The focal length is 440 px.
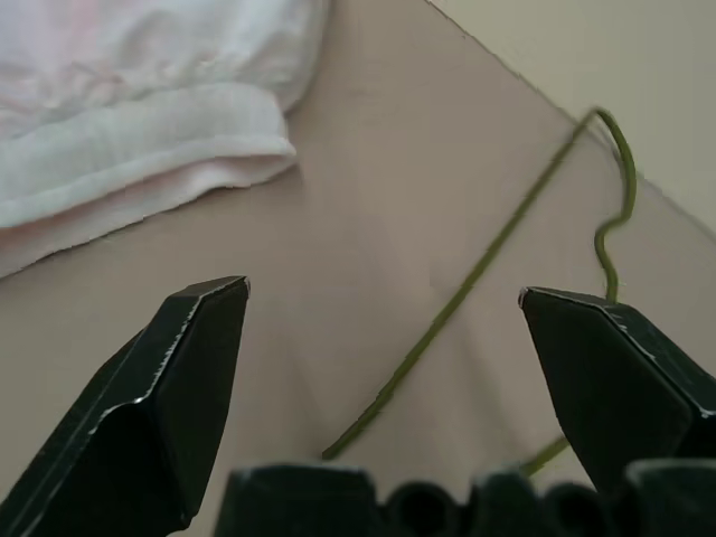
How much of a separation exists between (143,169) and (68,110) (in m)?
0.031

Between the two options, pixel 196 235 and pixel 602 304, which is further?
pixel 196 235

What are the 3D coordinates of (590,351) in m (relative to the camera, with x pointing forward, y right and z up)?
(0.076, 0.041, -0.015)

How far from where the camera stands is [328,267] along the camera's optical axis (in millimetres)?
178

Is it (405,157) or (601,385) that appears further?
(405,157)

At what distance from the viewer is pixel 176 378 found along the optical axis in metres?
0.061

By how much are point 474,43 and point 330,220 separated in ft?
0.490

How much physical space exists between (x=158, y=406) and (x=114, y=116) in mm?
136

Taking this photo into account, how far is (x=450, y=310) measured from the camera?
18.6cm

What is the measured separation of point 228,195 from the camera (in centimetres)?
17.7

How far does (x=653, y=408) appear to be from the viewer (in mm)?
62

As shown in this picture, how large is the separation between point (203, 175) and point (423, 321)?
0.106 m

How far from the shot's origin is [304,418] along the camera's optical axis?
0.153 metres

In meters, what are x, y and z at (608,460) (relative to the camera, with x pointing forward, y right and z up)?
(0.071, 0.042, -0.031)

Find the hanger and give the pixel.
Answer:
(481, 270)

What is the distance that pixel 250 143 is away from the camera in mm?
174

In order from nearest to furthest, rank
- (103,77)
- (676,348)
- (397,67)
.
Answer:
(676,348), (103,77), (397,67)

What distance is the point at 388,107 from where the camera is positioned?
0.216 metres
